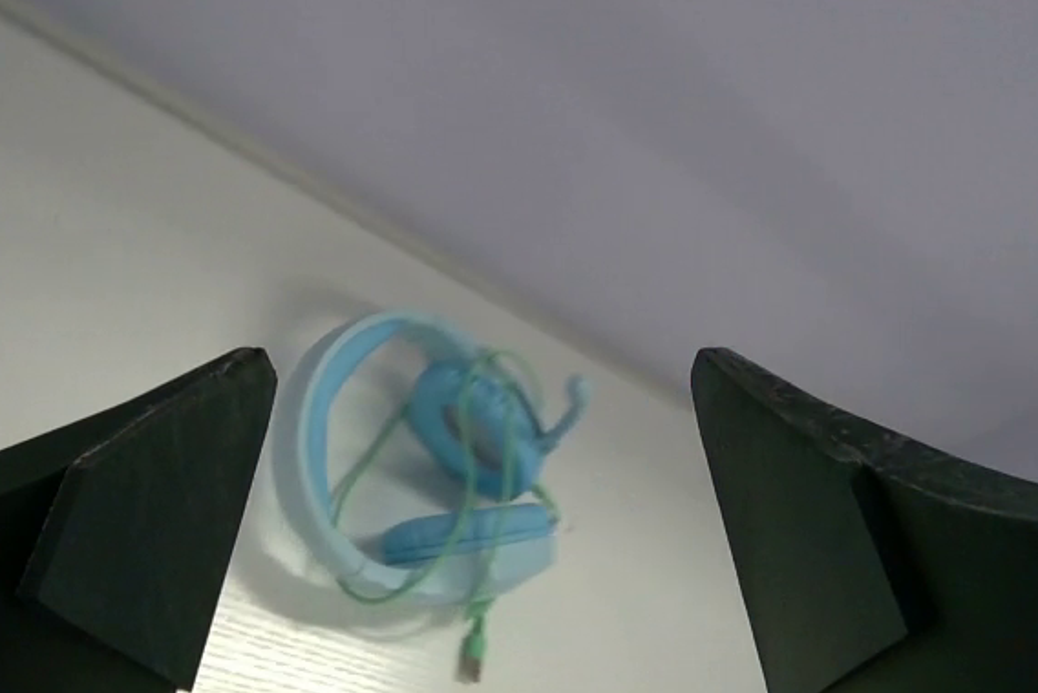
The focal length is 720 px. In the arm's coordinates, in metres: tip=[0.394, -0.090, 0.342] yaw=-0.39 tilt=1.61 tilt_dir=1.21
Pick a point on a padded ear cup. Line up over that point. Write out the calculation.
Padded ear cup: pixel (499, 414)
Where the gripper would land: (44, 675)
Offset right in the picture ≈ 0.210 m
Offset up in the picture ≈ 0.186 m
Picture right, in the arm's axes = (cos(yaw), sin(yaw)) = (cos(-0.39), sin(-0.39)) = (0.925, -0.380)
Picture up, in the arm's axes = (-sin(yaw), cos(yaw)) = (0.380, 0.925)
Move = offset right × picture right + offset up × picture up = 0.210 × (0.925, -0.380) + 0.186 × (0.380, 0.925) = (0.265, 0.092) m
New position = tip + move = (0.394, -0.090) + (0.265, 0.092) = (0.659, 0.002) m
Distance to move = √(0.265² + 0.092²) = 0.281 m
Already lined up (within 0.02 m)? 0.281 ≥ 0.02, so no
